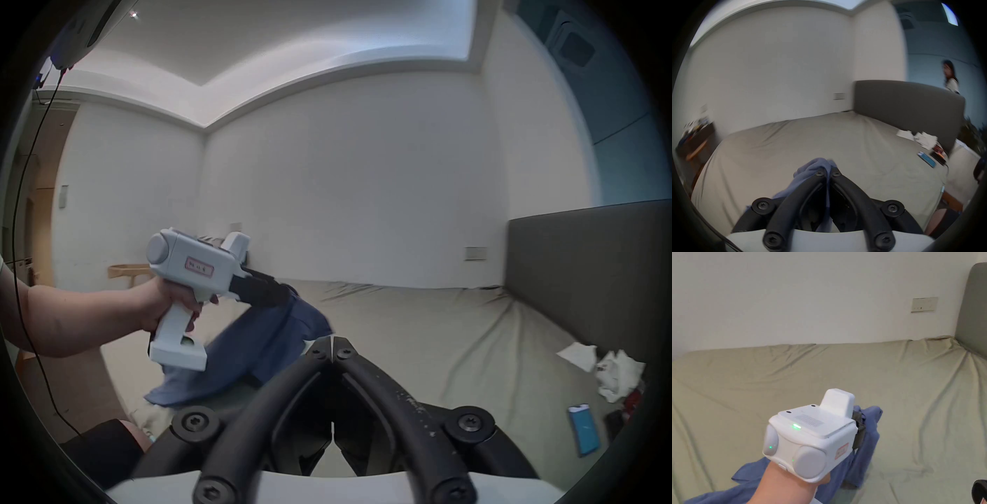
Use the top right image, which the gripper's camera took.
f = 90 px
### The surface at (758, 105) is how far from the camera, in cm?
It's about 90.6 cm away.

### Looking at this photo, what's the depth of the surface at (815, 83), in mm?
Depth: 1185 mm.

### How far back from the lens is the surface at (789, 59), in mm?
909 mm, roughly.

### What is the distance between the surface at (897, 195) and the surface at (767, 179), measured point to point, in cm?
Close to 61.9 cm.

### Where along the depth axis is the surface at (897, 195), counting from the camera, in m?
Close to 0.244 m.

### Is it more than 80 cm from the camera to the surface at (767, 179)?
no

